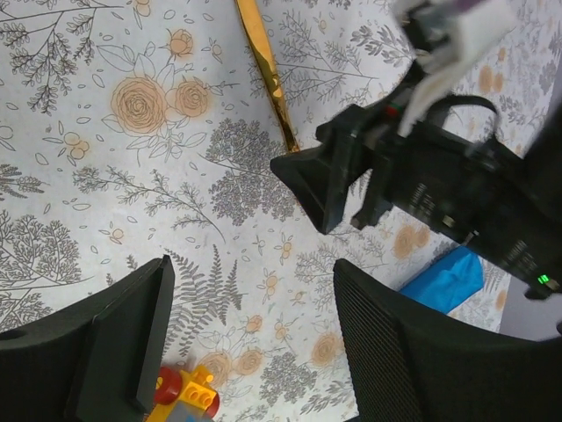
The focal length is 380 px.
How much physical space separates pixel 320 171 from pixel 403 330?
0.195 m

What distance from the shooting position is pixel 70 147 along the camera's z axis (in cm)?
23.7

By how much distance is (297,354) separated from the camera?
40.6 centimetres

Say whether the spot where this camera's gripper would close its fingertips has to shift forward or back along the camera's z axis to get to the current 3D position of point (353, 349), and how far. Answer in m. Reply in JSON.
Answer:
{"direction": "back", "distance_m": 0.034}

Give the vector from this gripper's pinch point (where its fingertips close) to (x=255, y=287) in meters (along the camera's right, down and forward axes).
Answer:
(-0.013, 0.051, 0.205)

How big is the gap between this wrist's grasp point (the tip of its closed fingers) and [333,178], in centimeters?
10.7

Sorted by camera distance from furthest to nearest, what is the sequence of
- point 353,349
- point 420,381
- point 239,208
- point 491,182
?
point 239,208
point 491,182
point 353,349
point 420,381

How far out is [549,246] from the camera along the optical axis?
197 millimetres

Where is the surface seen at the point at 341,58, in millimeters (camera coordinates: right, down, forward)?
(58, -148, 372)

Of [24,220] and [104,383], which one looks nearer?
[104,383]

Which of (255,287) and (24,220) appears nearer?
(24,220)

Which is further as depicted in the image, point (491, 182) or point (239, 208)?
point (239, 208)

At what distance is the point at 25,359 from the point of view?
5.2 cm

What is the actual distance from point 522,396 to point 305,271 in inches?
13.55

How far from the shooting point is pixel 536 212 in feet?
0.650

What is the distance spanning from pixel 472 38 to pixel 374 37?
241 millimetres

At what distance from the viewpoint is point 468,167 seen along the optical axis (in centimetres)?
21.7

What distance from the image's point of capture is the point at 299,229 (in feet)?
1.233

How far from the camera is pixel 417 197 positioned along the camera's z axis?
0.765 ft

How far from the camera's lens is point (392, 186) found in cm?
24.1

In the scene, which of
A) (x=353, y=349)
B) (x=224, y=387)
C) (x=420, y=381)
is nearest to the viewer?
(x=420, y=381)

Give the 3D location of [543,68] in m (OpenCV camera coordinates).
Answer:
(0.439, -0.239, 0.660)

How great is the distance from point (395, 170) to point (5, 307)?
261 mm

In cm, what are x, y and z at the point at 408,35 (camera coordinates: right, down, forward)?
(6.2, -8.6, 18.9)

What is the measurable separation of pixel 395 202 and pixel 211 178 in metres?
0.144

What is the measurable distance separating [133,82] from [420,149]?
0.635ft

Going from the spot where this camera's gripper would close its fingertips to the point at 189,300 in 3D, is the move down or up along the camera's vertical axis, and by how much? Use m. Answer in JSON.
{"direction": "down", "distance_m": 0.054}
